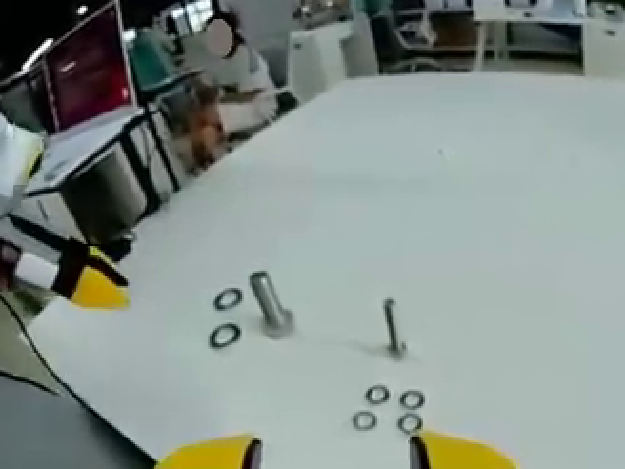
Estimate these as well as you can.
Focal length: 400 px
(1) In this picture, how far from the camera is point 439,2 in cm?
Solution: 450.2 cm
(2) From where this photo was taken, how far away is point 397,389 in cm?
Solution: 30.2 cm
(3) I need to know: is point 277,159 nearer the camera than point 44,105 is? Reply YES or NO.
Solution: YES
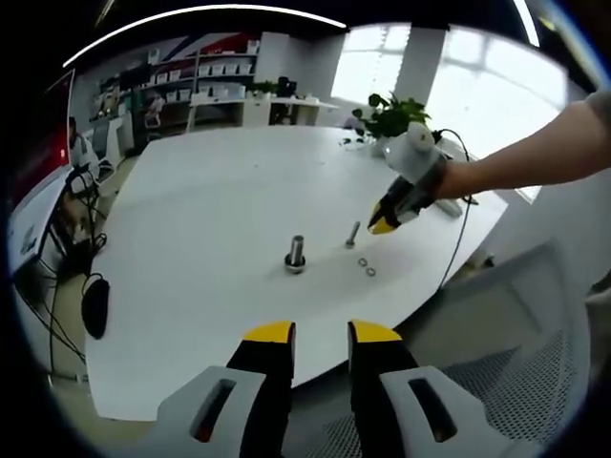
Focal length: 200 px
(4) In this picture, how far from the camera is point 213,108 in cm?
Solution: 356.1 cm
(5) From where this photo was taken, how far away is point 232,121 in cm?
Solution: 366.6 cm
(6) I need to know: is point 427,82 nearer the camera than point 296,301 is? Reply YES or NO.
Solution: NO
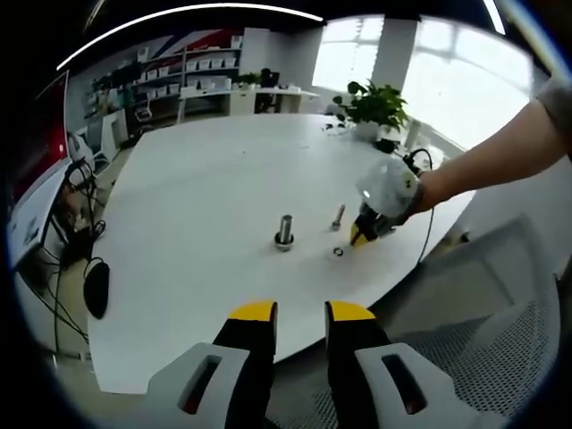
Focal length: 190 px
(7) In this picture, how far from the camera is point 449,188 in cm?
Solution: 22.4 cm
(8) From where this photo was taken, how far away is point 429,105 in cm?
Solution: 202.4 cm
(9) I need to know: is point 349,199 nearer the camera than point 197,124 is? Reply YES or NO.
Solution: YES
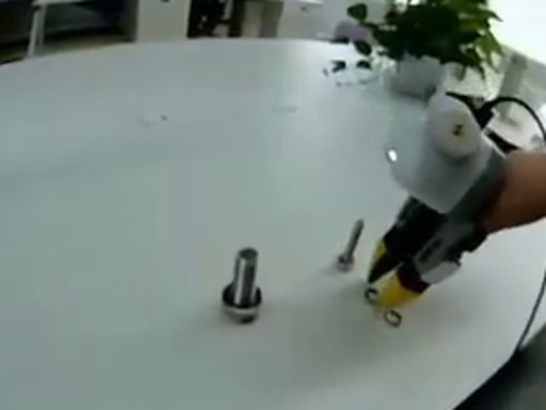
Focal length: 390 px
(10) In this picture, how far from the camera is point 364,118 in cm?
Solution: 77.3 cm
(11) From where this photo was taken, how far away is point 61,331 in cm?
Solution: 28.6 cm
(12) I need to know: is point 221,92 nearer the camera than point 0,206 is? Reply YES or NO.
Solution: NO
